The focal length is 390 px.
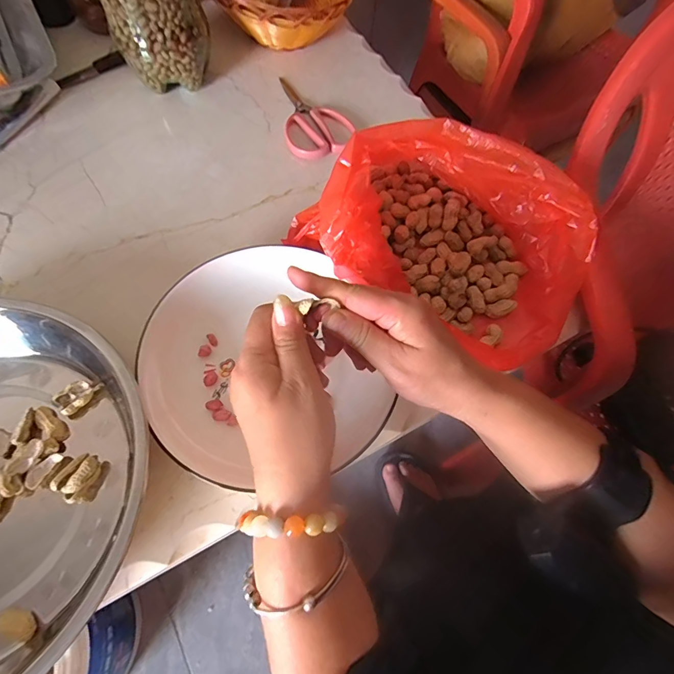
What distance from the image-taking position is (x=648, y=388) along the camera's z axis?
53.6cm

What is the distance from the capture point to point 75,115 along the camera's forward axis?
45.6 centimetres

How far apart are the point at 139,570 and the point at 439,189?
42.8 centimetres

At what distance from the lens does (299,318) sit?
0.771ft

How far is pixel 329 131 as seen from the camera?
1.509ft

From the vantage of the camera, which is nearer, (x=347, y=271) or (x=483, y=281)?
(x=347, y=271)

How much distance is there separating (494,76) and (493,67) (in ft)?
0.060

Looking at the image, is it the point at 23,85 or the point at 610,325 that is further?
the point at 23,85

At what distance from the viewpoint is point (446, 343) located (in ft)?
0.791

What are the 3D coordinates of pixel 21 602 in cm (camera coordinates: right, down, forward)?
(-20.9, 17.6, 26.1)

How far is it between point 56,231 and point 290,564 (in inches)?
15.31

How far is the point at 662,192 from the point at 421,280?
41.4cm

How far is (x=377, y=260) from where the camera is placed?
0.328 meters

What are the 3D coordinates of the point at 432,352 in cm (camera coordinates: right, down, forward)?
(5.8, 0.9, 23.7)

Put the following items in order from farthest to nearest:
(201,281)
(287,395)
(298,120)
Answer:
(298,120) > (201,281) > (287,395)

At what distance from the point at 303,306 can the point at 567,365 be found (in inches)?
18.41

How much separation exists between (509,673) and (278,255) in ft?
1.257

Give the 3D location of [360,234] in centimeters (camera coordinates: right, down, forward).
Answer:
(1.9, -8.3, 31.8)

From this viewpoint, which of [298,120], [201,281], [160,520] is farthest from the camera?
[298,120]

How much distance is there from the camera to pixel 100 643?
0.494 meters

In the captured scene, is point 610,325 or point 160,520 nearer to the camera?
point 160,520

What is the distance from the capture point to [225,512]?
11.48 inches

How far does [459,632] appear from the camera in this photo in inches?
12.52
